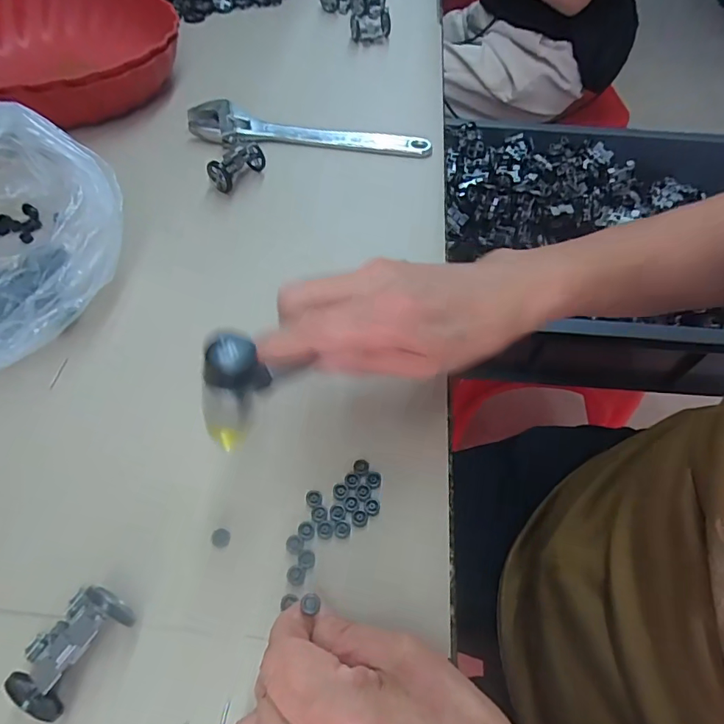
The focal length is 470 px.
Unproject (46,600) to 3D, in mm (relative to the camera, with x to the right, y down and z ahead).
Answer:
(-159, 120, 239)

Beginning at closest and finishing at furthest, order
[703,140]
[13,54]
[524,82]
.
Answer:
[13,54], [703,140], [524,82]

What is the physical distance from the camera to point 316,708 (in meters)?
0.166

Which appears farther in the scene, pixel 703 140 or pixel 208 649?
pixel 703 140

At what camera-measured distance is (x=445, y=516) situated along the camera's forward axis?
10.72 inches

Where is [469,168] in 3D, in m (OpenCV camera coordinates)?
(0.139, -0.251, 0.617)

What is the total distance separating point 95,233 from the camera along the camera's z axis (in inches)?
12.71

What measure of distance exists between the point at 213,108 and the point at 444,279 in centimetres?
37.2

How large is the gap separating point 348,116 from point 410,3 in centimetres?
16.5

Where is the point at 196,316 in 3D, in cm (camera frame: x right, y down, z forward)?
(-13.3, -3.7, 38.3)

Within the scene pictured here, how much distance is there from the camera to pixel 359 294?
229 mm

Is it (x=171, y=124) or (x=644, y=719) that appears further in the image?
(x=171, y=124)

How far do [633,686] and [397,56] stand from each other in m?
0.672

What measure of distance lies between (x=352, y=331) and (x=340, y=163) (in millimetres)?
318

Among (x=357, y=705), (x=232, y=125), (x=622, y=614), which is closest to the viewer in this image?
(x=357, y=705)

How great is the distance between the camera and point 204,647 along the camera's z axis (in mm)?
232

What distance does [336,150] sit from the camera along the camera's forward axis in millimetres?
471

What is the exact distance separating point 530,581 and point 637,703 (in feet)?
0.280

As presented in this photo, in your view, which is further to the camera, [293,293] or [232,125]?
[232,125]

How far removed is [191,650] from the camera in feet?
0.758

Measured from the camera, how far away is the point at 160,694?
22.0 centimetres

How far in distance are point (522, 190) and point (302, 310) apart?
0.471 meters

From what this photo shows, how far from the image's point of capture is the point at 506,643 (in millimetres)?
315
